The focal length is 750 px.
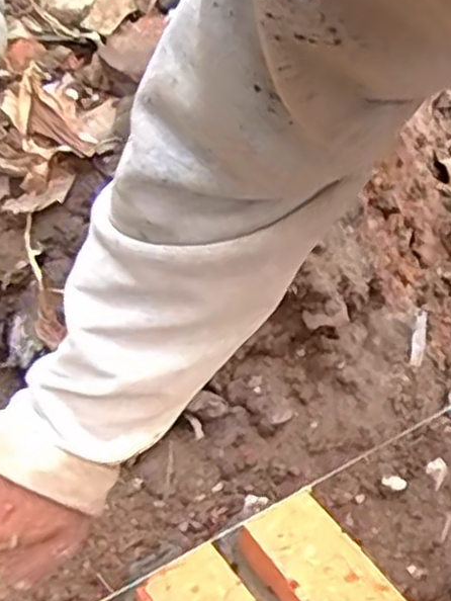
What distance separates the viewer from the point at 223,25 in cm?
30.2

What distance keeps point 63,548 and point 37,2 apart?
1.833ft

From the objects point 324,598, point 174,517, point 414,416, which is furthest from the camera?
point 414,416

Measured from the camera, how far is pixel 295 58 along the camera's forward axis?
0.282 m

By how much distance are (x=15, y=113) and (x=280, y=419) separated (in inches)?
16.81

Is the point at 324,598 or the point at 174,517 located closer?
the point at 324,598

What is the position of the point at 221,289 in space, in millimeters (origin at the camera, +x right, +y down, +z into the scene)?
(-2, -6, 391)

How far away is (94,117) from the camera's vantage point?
0.722m

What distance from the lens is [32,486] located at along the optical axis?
0.460 m

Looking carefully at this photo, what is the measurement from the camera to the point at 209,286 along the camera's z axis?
15.40 inches

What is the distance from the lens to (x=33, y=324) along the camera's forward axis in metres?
0.700

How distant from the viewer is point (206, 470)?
0.821 metres

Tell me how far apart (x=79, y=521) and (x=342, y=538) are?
306 mm

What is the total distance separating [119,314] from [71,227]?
1.077ft

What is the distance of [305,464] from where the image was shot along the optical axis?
85.5 cm

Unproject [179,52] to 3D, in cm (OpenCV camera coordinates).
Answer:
(-2.0, -10.9, 33.2)

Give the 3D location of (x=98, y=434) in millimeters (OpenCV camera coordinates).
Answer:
(-77, 82, 463)

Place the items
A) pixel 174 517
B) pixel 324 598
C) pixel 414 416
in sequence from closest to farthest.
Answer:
pixel 324 598 < pixel 174 517 < pixel 414 416

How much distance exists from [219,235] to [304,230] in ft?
0.140

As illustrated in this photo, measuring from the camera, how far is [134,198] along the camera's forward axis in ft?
1.225

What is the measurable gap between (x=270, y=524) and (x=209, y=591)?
90 mm
